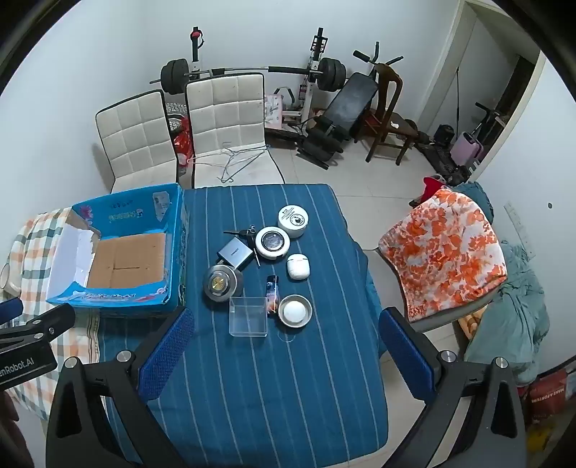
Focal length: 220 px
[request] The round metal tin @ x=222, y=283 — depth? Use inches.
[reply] 14.8 inches.
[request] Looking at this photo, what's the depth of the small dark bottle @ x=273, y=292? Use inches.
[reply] 16.6 inches.
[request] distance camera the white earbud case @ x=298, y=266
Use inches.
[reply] 17.5 inches.
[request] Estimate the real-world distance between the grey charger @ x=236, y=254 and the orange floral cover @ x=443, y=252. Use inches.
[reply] 24.7 inches.
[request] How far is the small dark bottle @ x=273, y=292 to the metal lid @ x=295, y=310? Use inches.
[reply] 2.3 inches.
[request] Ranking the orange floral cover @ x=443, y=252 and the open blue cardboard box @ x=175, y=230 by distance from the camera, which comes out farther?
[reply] The orange floral cover.
